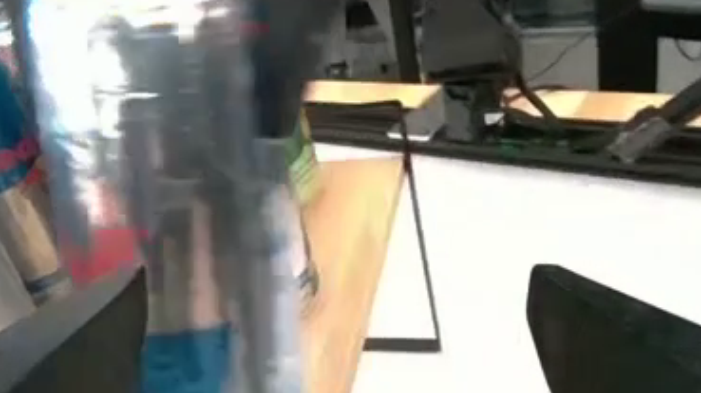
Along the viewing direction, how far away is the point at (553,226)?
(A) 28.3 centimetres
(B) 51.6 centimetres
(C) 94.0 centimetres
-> B
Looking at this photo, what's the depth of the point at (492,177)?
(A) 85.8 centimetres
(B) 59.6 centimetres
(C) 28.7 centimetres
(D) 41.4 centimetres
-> B
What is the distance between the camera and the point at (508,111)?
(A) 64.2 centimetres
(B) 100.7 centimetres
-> A
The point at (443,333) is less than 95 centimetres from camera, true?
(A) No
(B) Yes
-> B
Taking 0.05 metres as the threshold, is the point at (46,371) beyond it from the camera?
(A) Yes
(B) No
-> A
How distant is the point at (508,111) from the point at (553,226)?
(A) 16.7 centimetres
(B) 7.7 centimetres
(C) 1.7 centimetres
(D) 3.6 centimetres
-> A
